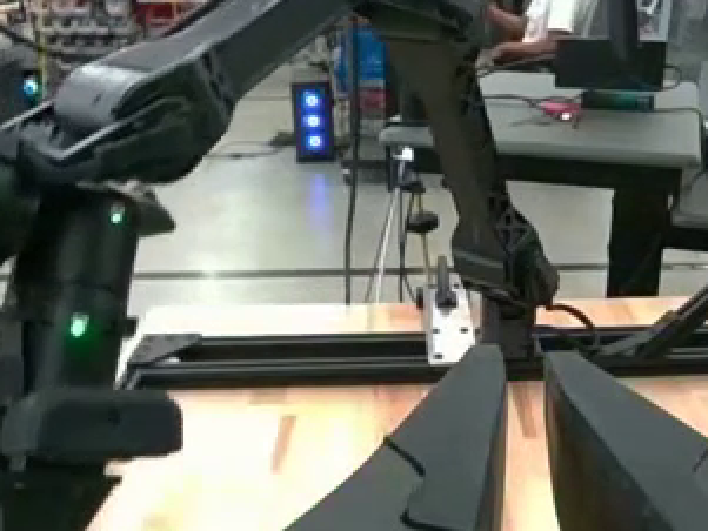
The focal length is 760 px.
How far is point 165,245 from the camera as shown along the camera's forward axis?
11.484 feet

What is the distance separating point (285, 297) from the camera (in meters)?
2.973

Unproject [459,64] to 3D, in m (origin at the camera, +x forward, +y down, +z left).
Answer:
(0.574, -0.154, -0.082)

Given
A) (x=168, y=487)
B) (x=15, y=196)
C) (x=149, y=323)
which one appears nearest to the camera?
(x=15, y=196)

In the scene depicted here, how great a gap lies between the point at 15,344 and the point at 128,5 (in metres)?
4.996

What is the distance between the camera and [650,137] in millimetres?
1073

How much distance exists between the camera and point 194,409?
74.5 centimetres

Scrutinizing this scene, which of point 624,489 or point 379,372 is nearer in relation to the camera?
point 624,489

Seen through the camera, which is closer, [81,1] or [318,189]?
[318,189]

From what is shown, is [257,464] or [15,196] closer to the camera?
[15,196]

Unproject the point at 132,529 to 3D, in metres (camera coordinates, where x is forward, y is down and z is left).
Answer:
(0.600, 0.198, 0.163)

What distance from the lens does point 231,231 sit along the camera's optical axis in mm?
3618

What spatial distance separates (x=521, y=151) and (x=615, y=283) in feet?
0.809

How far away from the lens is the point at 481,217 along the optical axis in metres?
0.668

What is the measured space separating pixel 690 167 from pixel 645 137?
9.8 cm

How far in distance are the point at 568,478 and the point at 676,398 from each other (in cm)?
68.4

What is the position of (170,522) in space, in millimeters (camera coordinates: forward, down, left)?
(605, 195, 137)

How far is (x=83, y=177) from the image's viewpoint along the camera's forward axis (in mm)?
378

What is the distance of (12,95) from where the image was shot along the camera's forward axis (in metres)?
4.301

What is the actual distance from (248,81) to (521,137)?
70.7cm

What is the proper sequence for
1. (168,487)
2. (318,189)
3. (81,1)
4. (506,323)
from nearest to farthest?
1. (168,487)
2. (506,323)
3. (318,189)
4. (81,1)

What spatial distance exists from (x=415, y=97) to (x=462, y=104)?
7.4 cm

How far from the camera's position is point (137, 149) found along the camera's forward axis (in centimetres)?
38.6
